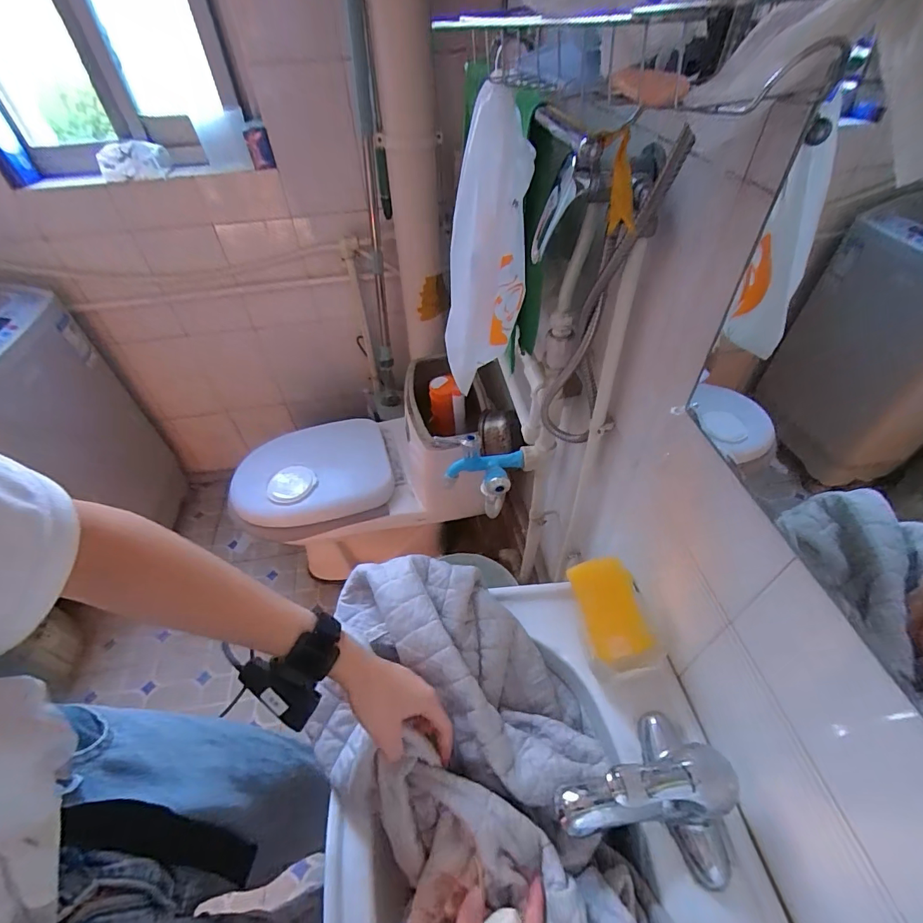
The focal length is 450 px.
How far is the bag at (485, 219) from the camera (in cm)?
47.6
